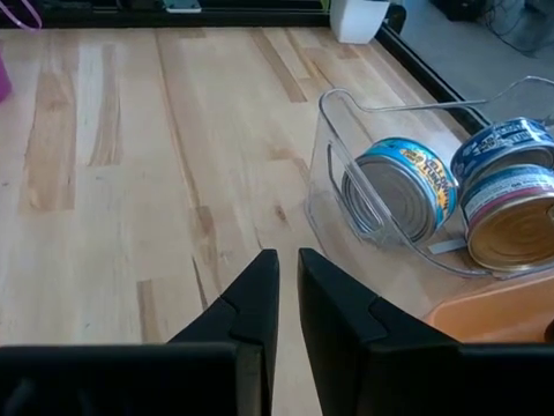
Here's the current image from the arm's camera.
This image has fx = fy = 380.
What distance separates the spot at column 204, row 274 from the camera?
The depth of the spot at column 204, row 274 is 28.6 centimeters.
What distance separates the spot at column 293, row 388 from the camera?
The depth of the spot at column 293, row 388 is 24.3 centimeters.
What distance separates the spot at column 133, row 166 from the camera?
The depth of the spot at column 133, row 166 is 34.6 centimeters.
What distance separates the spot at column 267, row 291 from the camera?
The depth of the spot at column 267, row 291 is 7.7 centimeters.
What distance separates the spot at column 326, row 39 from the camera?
The depth of the spot at column 326, row 39 is 58.8 centimeters.
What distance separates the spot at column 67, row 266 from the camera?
The depth of the spot at column 67, row 266 is 27.1 centimeters.
